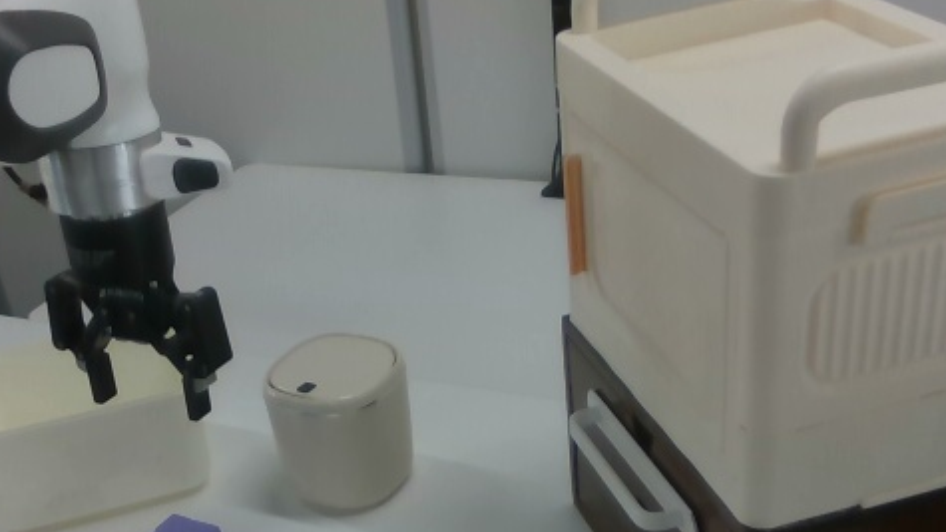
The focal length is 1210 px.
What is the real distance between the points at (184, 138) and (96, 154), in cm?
8.3
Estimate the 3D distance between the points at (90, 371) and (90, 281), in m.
0.104
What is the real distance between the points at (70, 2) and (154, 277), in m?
0.196
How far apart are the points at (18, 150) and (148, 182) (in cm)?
11.1
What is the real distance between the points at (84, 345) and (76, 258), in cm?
9.3
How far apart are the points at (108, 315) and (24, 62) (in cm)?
22.4
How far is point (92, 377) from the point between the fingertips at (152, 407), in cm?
5.2
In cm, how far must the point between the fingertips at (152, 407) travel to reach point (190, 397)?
5.4
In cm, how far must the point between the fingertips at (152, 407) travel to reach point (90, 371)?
5.5
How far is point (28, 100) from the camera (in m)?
0.724
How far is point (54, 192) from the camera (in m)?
0.832
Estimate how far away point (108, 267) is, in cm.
85.4
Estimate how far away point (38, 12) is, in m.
0.738
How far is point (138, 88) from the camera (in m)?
0.818
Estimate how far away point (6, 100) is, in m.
0.714
